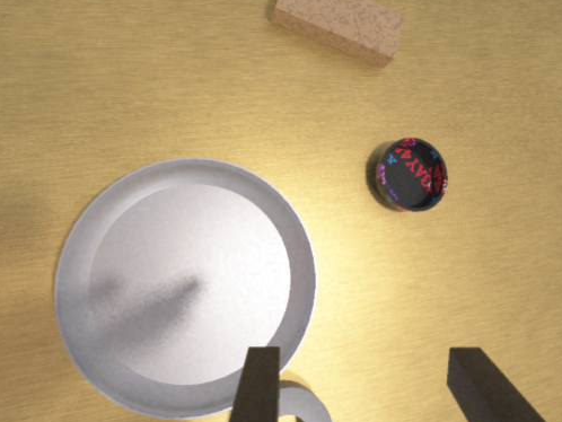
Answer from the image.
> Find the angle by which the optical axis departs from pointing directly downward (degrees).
15 degrees
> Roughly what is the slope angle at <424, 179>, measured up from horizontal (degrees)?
3 degrees
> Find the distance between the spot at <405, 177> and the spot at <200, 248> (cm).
18 cm
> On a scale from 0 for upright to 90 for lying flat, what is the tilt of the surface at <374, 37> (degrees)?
90 degrees
